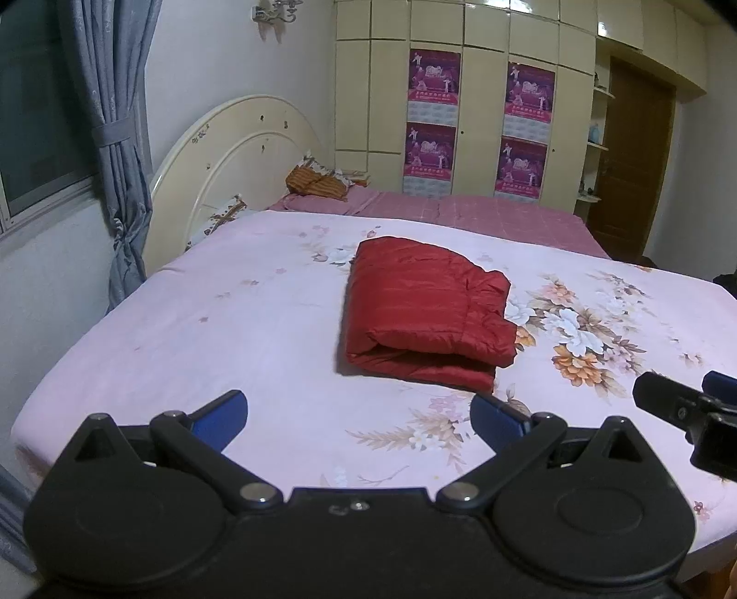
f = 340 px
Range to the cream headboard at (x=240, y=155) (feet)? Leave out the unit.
4.8

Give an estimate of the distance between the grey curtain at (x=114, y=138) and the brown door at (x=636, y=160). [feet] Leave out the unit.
13.4

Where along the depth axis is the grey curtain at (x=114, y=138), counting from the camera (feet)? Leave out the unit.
2.5

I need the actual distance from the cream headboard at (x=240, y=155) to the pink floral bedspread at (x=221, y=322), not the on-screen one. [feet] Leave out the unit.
4.1

